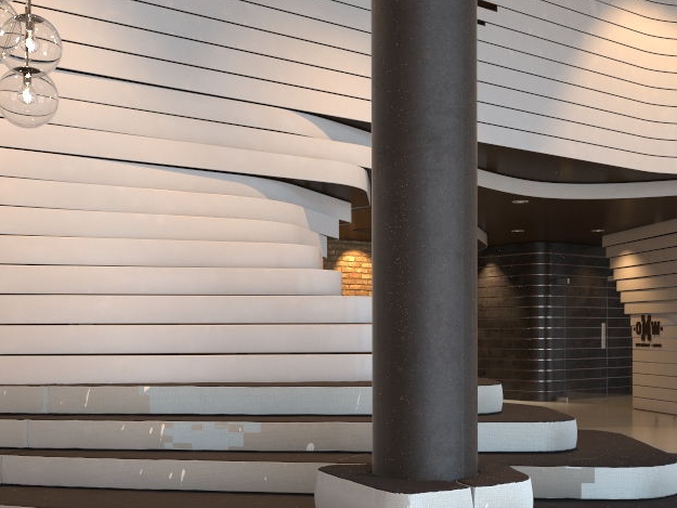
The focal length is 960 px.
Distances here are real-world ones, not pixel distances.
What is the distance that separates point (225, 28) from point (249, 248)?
173 centimetres

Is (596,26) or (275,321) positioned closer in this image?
(275,321)

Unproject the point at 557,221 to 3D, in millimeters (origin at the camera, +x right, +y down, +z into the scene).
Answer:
(3019, -440, 13223)

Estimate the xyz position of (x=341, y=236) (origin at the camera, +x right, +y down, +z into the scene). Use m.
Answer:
(0.05, -0.23, 13.45)

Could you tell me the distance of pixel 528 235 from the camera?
15180 millimetres

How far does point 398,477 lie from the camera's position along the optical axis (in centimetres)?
321

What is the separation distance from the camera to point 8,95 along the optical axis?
2665 millimetres

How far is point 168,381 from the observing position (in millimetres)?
5599

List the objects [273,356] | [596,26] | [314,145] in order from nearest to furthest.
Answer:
1. [273,356]
2. [314,145]
3. [596,26]

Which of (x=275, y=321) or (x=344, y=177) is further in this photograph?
(x=344, y=177)

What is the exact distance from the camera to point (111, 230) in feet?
20.1

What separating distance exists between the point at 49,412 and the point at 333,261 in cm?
855

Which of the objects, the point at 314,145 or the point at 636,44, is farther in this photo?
the point at 636,44

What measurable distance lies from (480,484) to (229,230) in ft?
12.2

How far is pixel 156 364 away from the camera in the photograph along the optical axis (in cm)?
560

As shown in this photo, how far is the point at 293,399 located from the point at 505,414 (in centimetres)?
122

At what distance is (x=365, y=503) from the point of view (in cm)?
307

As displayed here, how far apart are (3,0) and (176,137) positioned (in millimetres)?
4071

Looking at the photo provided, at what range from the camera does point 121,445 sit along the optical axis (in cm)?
522

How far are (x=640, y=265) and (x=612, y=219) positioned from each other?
1501 millimetres

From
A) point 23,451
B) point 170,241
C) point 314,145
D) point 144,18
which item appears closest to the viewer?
point 23,451

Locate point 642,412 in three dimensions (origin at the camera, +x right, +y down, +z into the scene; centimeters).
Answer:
(446, 231, 1378)

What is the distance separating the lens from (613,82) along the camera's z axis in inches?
388
